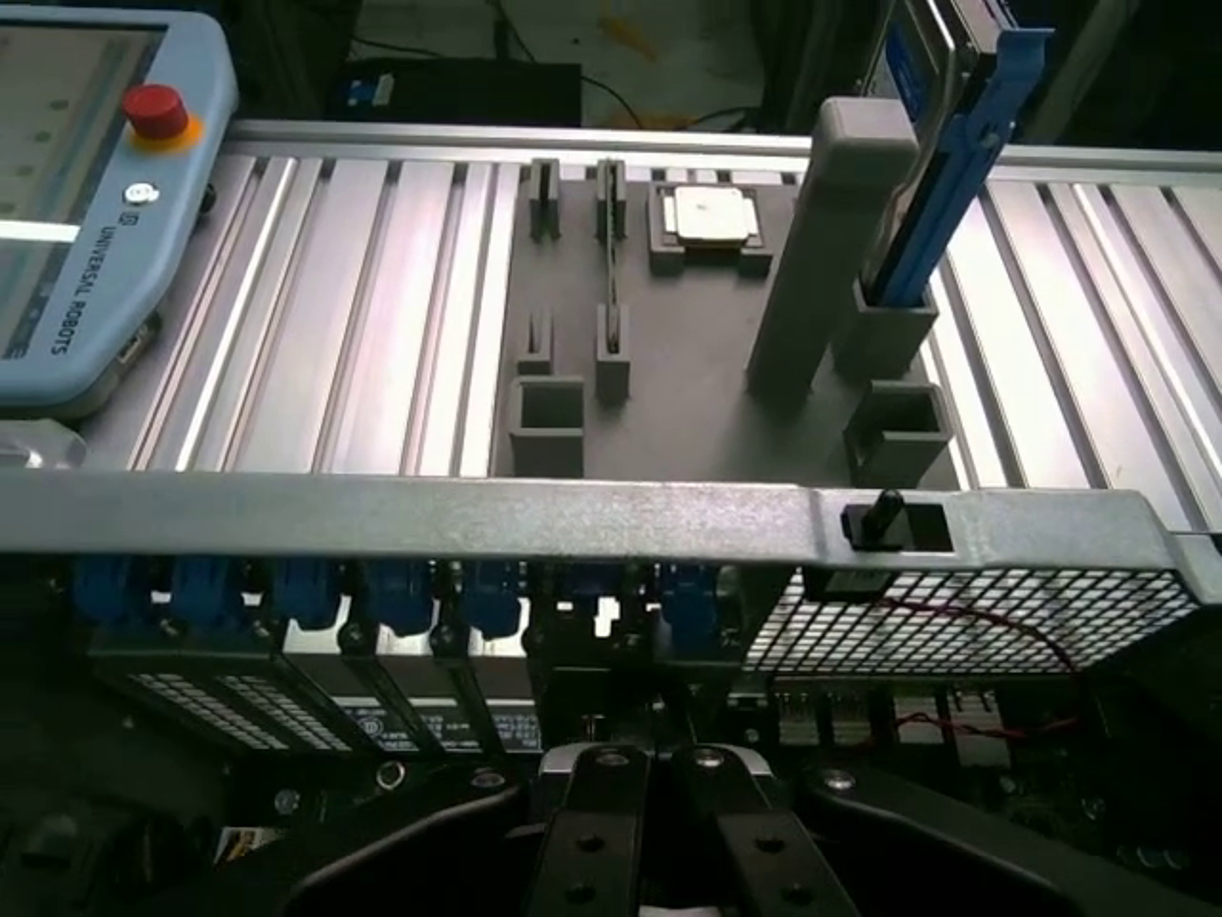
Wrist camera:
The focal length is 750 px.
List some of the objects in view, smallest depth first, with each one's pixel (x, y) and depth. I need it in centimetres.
- blue plastic clamp: [109, 591]; 15.5 cm
- blue plastic clamp: [207, 593]; 15.5 cm
- blue plastic clamp: [398, 593]; 15.6 cm
- blue plastic clamp: [306, 591]; 15.6 cm
- blue plastic clamp: [688, 593]; 15.8 cm
- blue plastic clamp: [489, 604]; 15.8 cm
- blue plastic clamp: [970, 144]; 27.4 cm
- silver CPU chip: [699, 214]; 40.5 cm

